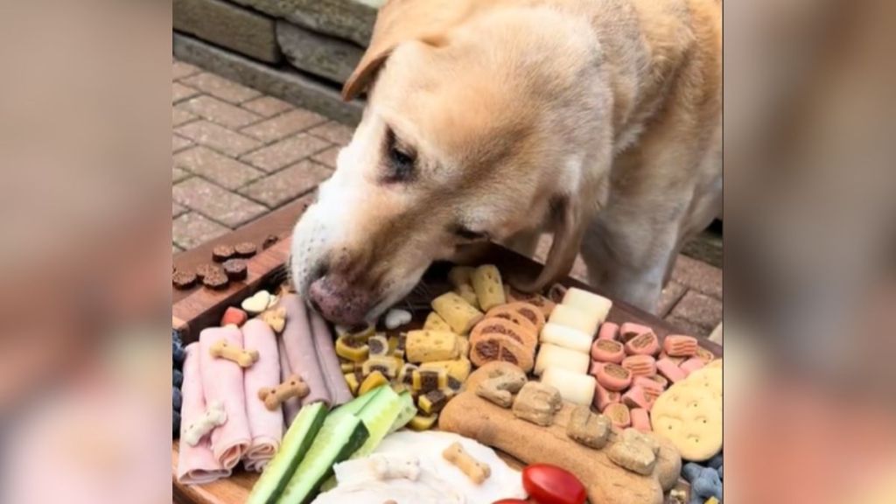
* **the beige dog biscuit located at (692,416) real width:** 62 mm
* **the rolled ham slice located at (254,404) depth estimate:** 930 mm
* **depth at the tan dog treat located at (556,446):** 919 mm
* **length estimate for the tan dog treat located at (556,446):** 162 mm
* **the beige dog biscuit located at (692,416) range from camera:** 946 mm
